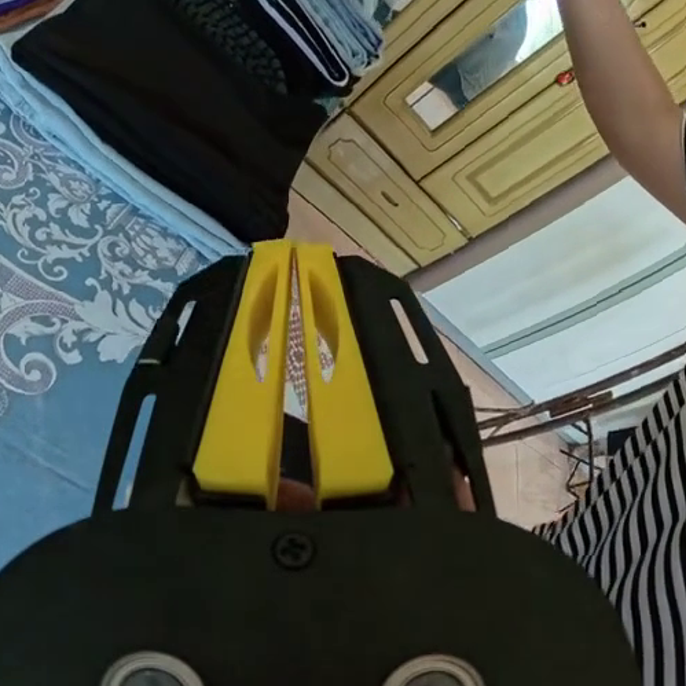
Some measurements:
**Question:** Would pixel (561, 63) be more than 70 cm from the camera in this shot? Answer yes or no.
**Answer:** yes

**Question:** What's the distance to pixel (514, 205) from the camera position in centimetres?
**Answer:** That's 167.2 cm.

**Question:** Tell me how far it is between pixel (583, 176) and pixel (561, 63). I need it in centimetres.
**Answer:** ~52.1 cm

